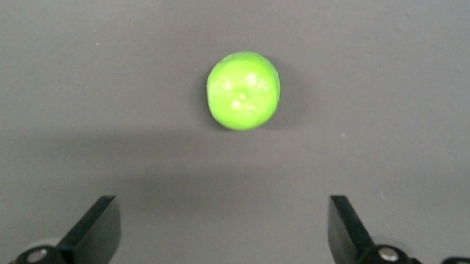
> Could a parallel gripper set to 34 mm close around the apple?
no
